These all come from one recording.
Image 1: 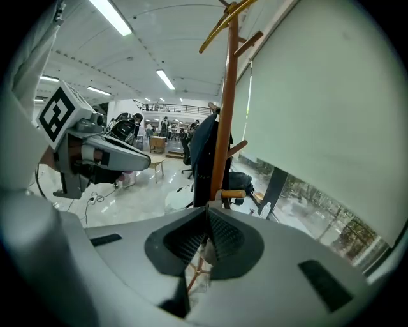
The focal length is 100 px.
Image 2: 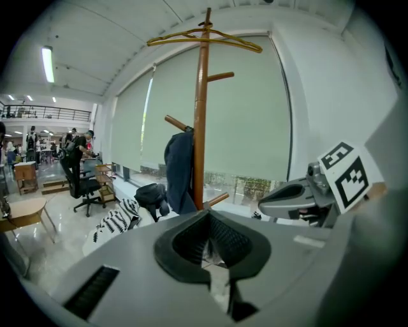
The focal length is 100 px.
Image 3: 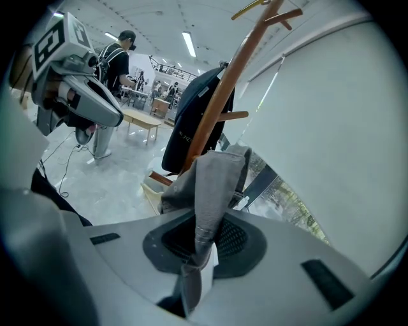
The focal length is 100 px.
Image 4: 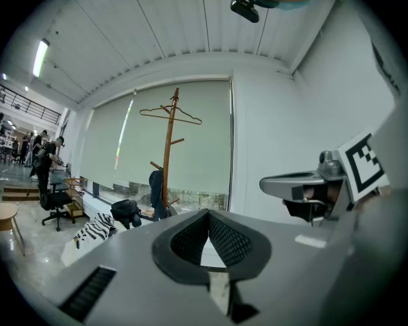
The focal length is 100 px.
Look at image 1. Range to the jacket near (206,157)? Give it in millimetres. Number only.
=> 258
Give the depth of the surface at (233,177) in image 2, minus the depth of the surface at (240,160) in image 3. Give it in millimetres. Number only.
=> 917
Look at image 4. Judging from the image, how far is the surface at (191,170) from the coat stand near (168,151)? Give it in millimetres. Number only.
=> 590
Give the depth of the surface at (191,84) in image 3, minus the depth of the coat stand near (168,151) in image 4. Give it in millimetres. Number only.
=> -401
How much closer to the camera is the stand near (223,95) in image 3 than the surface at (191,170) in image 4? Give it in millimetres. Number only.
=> 982
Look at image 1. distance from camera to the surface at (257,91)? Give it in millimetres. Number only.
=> 1062
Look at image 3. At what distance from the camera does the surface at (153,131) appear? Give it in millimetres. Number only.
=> 2561
